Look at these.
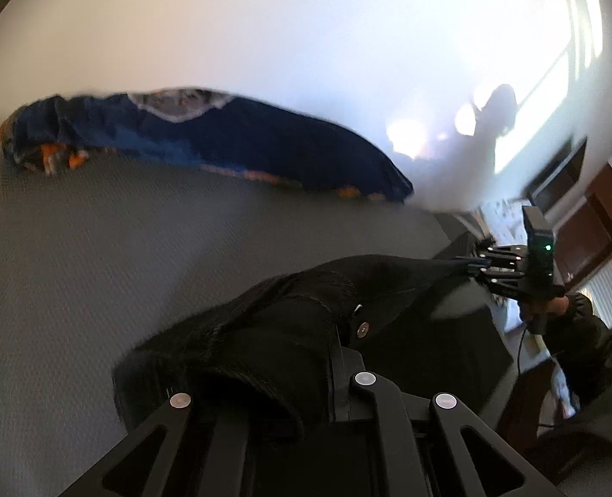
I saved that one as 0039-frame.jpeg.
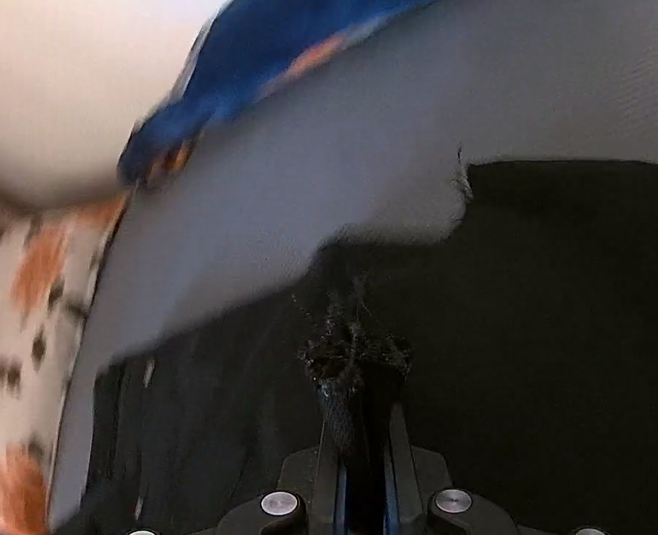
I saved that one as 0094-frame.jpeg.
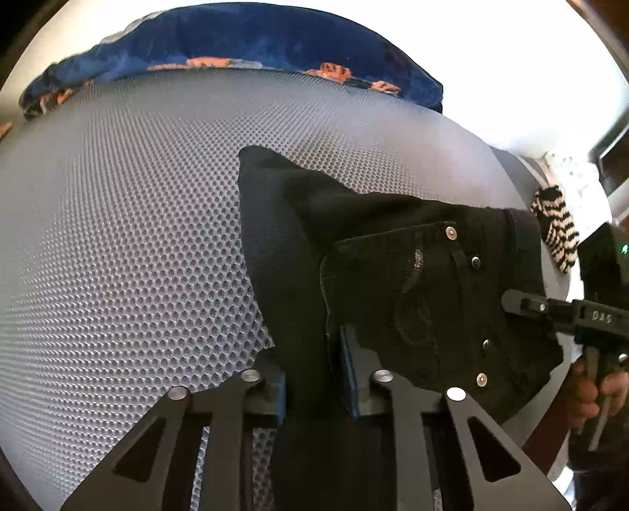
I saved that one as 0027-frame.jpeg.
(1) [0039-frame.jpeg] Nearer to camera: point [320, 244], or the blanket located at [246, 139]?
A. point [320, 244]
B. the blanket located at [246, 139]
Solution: B. the blanket located at [246, 139]
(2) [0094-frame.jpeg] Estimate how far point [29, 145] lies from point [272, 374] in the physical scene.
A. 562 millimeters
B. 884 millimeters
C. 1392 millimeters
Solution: B. 884 millimeters
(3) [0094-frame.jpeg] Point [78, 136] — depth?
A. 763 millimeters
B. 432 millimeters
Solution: A. 763 millimeters
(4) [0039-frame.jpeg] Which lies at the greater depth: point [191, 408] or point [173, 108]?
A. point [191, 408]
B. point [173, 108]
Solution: B. point [173, 108]
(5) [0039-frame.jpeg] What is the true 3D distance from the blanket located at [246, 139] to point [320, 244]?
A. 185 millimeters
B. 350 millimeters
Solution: A. 185 millimeters
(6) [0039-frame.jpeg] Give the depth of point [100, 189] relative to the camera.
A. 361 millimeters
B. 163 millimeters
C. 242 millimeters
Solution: C. 242 millimeters
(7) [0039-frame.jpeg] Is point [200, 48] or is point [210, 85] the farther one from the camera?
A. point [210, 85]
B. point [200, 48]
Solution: A. point [210, 85]
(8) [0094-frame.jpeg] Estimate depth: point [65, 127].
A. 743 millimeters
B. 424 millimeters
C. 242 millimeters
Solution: A. 743 millimeters
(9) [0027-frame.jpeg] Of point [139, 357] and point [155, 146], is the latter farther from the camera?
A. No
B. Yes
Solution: B. Yes
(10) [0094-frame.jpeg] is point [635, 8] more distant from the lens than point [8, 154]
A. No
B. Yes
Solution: A. No
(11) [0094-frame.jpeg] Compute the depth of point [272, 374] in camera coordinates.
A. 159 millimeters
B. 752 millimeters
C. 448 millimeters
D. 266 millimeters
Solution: D. 266 millimeters
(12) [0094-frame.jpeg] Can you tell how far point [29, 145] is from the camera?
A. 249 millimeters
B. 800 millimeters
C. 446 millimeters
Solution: B. 800 millimeters
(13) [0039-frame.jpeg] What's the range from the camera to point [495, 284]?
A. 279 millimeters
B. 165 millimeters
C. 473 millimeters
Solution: A. 279 millimeters
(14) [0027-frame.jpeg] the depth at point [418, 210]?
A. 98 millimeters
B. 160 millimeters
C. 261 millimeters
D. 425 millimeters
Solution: B. 160 millimeters
